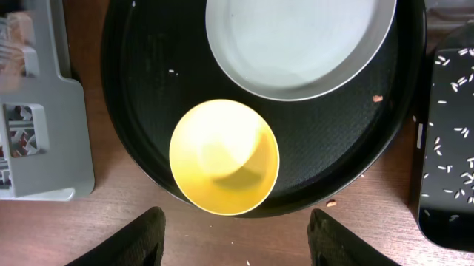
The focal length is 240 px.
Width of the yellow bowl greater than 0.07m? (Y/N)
Y

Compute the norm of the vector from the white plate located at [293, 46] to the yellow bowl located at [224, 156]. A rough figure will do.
around 0.15m

